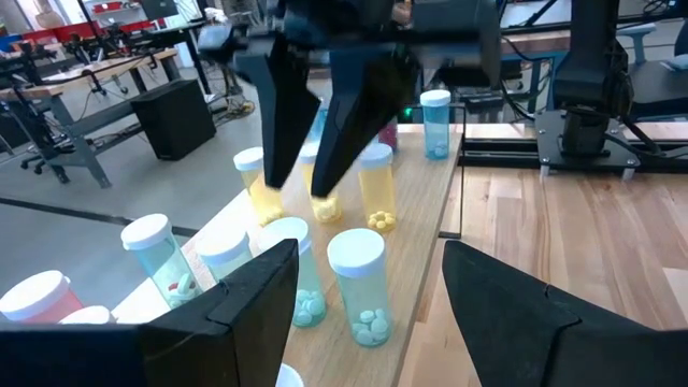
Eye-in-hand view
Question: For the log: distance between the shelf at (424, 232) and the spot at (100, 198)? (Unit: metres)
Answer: Approximately 3.039 metres.

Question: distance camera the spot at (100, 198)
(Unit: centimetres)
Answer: Estimated at 260.9 centimetres.

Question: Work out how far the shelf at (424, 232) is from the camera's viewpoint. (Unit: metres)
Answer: That's 0.248 metres.

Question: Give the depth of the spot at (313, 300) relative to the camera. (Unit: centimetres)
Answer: It's 19.3 centimetres away.

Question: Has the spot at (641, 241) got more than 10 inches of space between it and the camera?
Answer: Yes

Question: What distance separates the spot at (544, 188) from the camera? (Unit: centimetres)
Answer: It's about 50.6 centimetres away.

